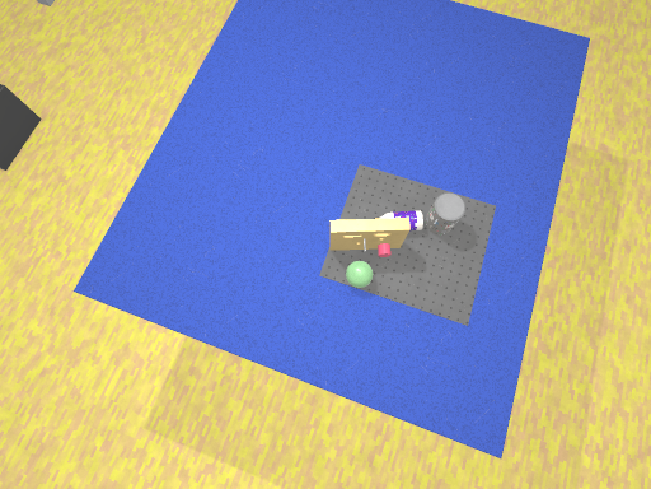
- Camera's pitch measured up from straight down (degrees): 18
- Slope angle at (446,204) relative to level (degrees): 0
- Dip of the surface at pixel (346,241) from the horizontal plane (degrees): 90
